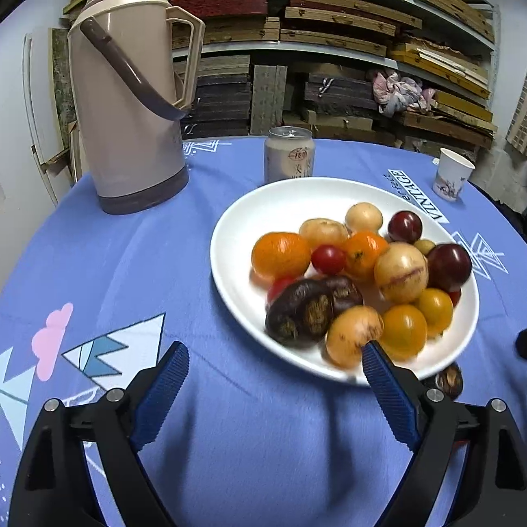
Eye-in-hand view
Tell me how wide the small red tomato near 328,259 is.
=> About 2.8 cm.
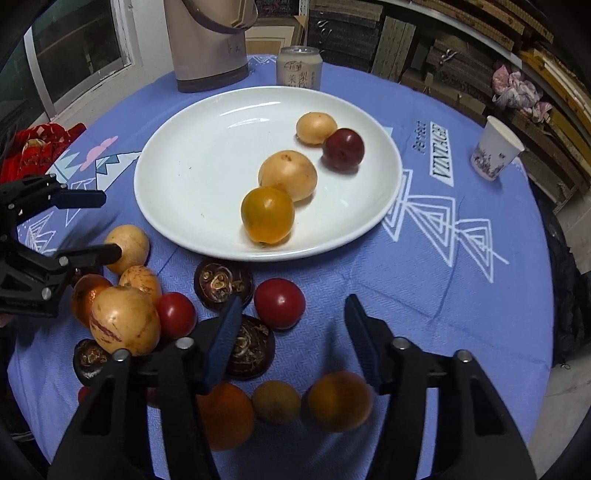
Tell me how wide the glossy red fruit near 280,304 is.
=> About 3.2 cm.
